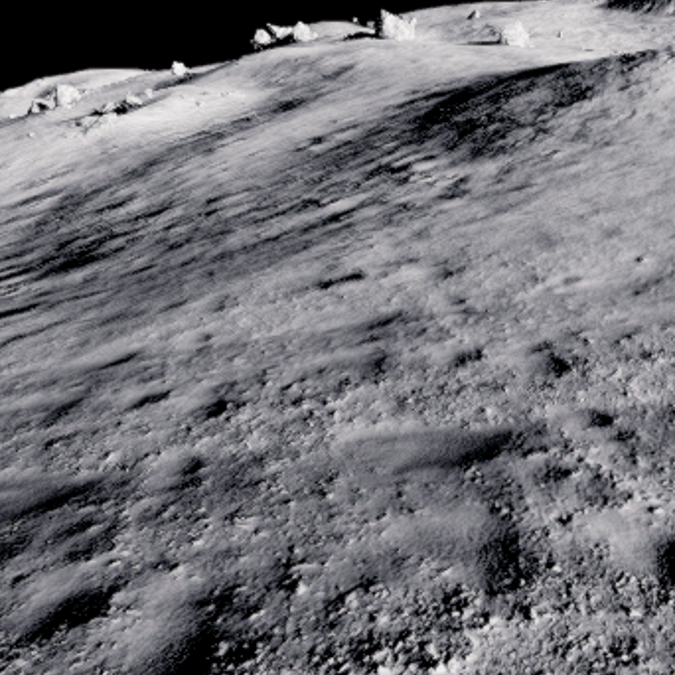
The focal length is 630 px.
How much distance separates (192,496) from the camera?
561cm

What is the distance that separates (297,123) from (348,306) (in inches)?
982

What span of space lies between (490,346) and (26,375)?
6.87 metres

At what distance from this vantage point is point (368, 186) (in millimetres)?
19325

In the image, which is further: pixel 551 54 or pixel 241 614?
pixel 551 54

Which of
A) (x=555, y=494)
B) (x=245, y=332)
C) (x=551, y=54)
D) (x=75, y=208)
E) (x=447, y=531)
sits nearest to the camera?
(x=447, y=531)

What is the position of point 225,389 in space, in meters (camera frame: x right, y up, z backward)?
(-1.48, -0.68, -8.05)

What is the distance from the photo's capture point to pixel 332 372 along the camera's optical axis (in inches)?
329

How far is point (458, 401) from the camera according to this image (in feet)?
24.2

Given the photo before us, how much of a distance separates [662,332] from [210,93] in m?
42.6

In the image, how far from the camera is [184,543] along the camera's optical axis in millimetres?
4815

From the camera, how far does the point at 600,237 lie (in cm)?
1262

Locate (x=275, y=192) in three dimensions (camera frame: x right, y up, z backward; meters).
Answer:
(-2.20, 4.82, -21.20)

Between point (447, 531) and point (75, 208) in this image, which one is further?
point (75, 208)

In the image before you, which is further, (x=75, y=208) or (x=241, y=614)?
(x=75, y=208)

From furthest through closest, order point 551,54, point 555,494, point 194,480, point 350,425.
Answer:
point 551,54
point 350,425
point 194,480
point 555,494

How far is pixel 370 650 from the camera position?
3.63 m

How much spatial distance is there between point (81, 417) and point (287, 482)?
3.31m

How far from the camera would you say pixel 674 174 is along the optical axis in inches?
612

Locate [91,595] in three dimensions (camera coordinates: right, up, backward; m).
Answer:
(-1.75, -1.83, -4.19)

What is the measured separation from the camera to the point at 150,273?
1496 centimetres

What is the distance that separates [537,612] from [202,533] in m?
2.47

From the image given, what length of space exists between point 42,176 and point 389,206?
960 inches
